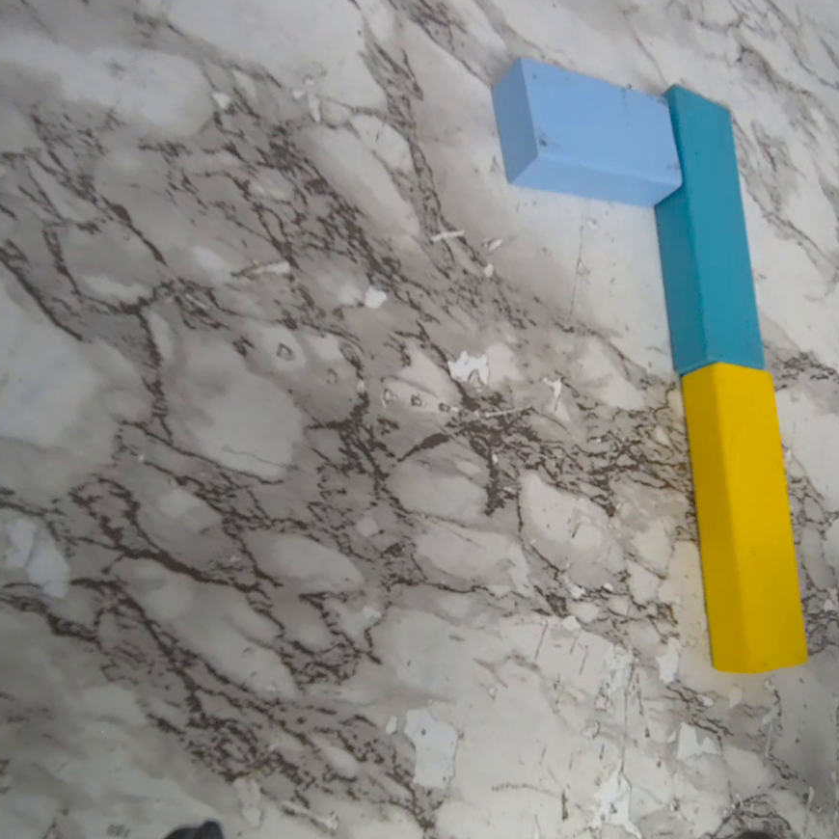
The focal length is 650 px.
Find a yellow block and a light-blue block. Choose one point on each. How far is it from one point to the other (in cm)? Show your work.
Yellow block: at (735, 438), depth ≈ 20.3 cm
Light-blue block: at (586, 136), depth ≈ 18.9 cm
Gap across the image ≈ 9.5 cm
Depth gap = 20.3 - 18.9 = 1.4 cm
Distance = √(gap across the image² + depth gap²) = √(9.5² + 1.4²) = 9.6 cm
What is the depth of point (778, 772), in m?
0.21
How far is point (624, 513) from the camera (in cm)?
19.5
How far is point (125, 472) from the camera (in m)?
0.13
